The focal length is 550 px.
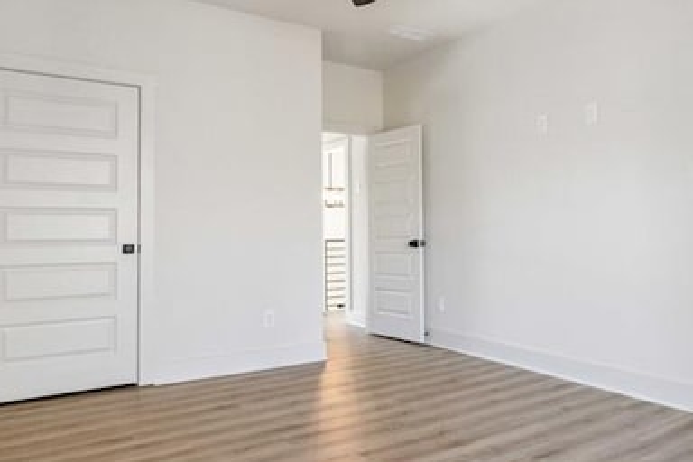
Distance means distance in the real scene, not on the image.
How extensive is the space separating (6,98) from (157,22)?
1082 millimetres

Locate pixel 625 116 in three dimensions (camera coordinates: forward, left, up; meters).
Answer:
(3.45, -1.78, 0.73)

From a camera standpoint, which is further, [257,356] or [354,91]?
[354,91]

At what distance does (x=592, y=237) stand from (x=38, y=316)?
142 inches

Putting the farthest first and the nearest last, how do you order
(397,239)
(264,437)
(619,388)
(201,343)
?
(397,239) > (201,343) > (619,388) > (264,437)

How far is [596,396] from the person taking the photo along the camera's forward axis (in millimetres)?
3331

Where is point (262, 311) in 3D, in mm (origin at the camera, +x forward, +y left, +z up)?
(4308, 632, -628)

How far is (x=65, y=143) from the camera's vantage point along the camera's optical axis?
3.70 m

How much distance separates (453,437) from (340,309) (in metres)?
5.15

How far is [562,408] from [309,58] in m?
3.24

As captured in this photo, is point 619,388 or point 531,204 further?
point 531,204

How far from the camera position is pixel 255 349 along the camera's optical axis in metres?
4.25

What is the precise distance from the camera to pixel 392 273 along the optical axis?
18.1 feet

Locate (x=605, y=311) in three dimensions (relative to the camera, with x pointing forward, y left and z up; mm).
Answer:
(3540, -1730, -537)

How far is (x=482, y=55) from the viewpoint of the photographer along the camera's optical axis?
4598mm

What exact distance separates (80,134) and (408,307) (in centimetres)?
308

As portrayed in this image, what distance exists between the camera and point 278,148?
4437 millimetres

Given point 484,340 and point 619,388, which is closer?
point 619,388

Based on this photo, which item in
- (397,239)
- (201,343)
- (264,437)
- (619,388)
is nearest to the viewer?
(264,437)

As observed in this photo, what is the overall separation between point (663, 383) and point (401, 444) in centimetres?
174

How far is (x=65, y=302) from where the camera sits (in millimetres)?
3654

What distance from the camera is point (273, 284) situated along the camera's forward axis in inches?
172

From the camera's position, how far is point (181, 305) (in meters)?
4.00
